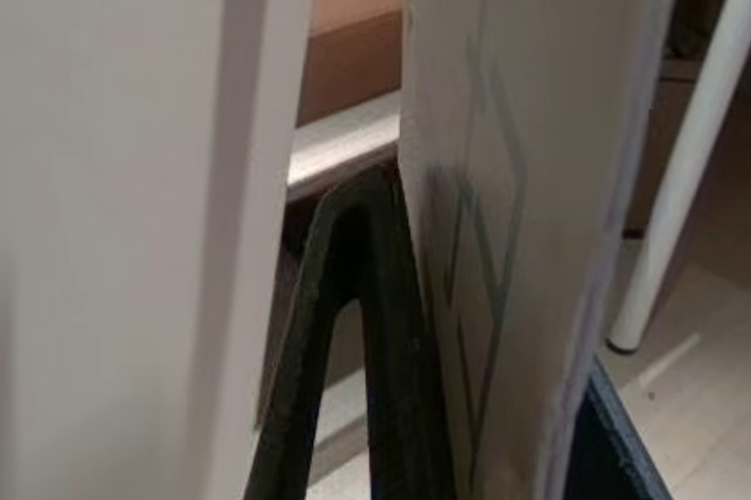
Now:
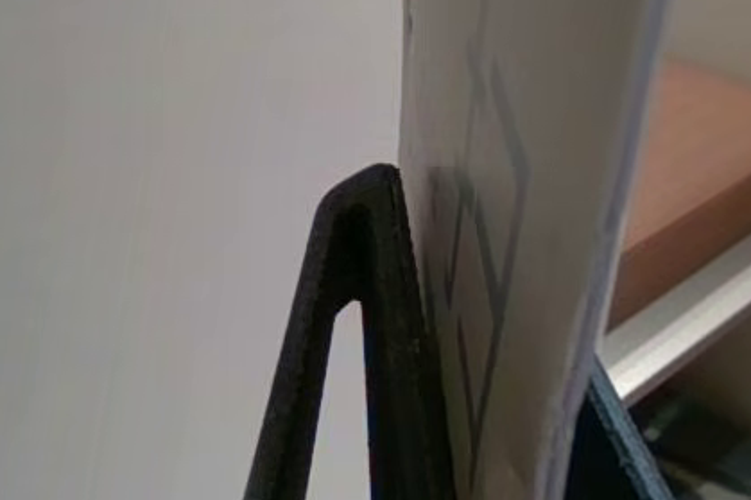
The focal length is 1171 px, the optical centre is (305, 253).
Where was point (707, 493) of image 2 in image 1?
hidden
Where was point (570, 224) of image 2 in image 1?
on the gripper
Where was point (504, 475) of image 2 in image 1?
on the gripper
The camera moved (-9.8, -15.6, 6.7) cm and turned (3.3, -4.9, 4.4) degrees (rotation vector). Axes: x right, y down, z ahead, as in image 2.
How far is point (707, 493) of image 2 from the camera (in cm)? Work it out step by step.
Match in image 1: hidden, so can't triangulate
Estimated depth ≈ 126.3 cm
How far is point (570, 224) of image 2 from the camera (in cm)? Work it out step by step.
Match in image 1: it moves with the camera, so can't triangulate
Estimated depth ≈ 7.1 cm
